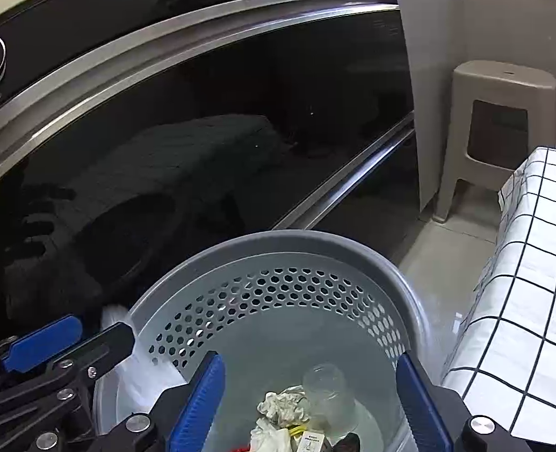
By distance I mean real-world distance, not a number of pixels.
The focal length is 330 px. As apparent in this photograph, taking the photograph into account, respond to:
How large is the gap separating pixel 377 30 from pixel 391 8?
0.281 ft

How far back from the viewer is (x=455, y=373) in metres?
0.180

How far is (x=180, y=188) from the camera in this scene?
33.9cm

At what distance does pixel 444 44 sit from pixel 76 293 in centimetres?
95.5

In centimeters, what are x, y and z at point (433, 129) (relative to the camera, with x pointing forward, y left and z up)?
(77.3, -39.5, 26.8)

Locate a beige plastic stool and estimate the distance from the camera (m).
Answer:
(502, 120), 0.651 m

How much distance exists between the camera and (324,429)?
1.195ft

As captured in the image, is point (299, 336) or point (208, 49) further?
point (299, 336)

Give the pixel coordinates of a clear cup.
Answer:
[330, 394]

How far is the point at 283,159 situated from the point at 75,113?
0.887 ft

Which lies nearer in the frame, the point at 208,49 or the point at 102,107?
the point at 102,107

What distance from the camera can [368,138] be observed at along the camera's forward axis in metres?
0.567

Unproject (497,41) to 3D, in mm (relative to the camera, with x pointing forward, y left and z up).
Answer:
(766, -662, 636)

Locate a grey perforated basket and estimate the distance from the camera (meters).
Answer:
(271, 244), 0.313 meters

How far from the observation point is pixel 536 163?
333mm

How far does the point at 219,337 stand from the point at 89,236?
17.7 cm

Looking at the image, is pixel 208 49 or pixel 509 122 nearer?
pixel 208 49

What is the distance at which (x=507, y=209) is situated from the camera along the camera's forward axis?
37.6cm

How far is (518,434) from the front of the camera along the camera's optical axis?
126 mm

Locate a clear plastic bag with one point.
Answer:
(145,375)

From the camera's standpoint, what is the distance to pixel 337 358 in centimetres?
34.6
